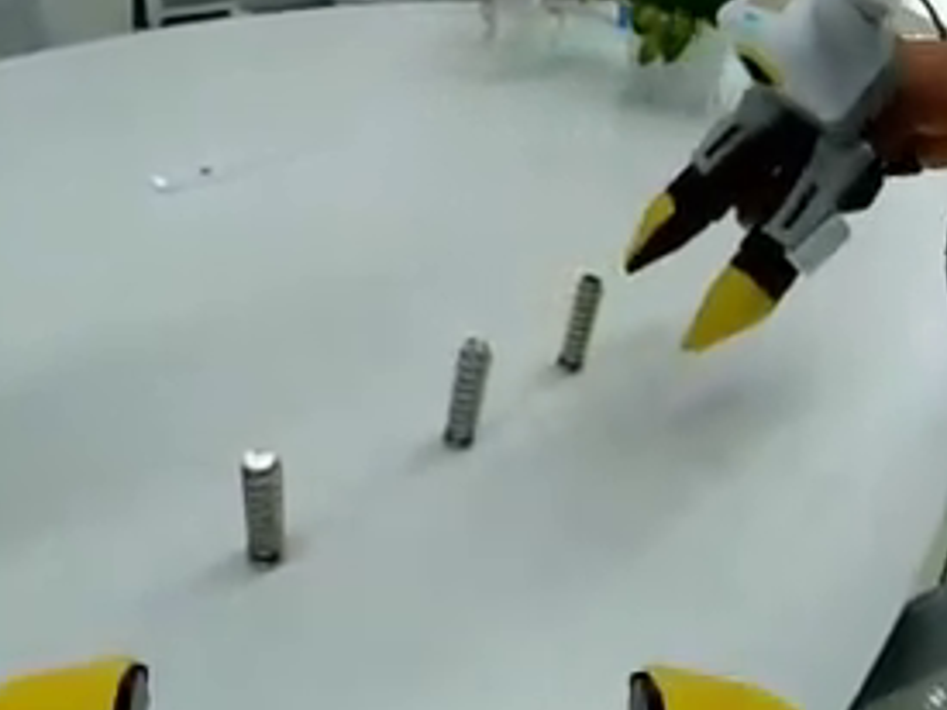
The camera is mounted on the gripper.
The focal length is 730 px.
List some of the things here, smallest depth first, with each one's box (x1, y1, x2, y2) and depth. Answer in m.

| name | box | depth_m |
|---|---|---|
| silver cylindrical battery | [241, 452, 286, 565] | 0.256 |
| silver cylindrical battery | [444, 338, 492, 448] | 0.326 |
| silver cylindrical battery | [558, 272, 603, 372] | 0.396 |

